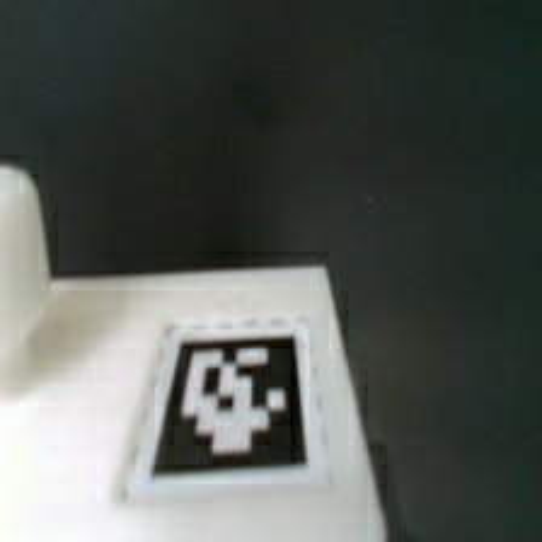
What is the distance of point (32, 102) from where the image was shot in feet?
0.38

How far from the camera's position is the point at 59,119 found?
119 millimetres

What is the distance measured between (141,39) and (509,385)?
151 millimetres

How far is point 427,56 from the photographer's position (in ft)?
0.40

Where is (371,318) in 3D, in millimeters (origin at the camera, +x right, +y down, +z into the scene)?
(35, 11, 140)

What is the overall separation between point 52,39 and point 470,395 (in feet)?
0.53

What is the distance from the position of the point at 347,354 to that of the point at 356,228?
0.091ft

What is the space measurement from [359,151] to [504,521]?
116 mm

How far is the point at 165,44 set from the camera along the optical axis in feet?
0.38

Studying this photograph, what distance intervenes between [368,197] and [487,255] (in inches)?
1.82

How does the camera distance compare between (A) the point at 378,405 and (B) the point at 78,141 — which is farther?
(A) the point at 378,405

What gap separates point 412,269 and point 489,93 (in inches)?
1.59

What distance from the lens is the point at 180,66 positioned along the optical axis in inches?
4.63

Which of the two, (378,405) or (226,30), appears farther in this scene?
(378,405)

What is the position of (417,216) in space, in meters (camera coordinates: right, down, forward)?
(0.050, -0.010, 0.133)

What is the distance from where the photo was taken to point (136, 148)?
0.12 metres

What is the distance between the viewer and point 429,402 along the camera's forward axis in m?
0.15

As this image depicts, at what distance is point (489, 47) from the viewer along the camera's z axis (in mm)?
122

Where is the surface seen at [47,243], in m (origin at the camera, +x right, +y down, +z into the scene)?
(-0.075, -0.004, 0.127)

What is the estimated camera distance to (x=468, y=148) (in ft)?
0.42
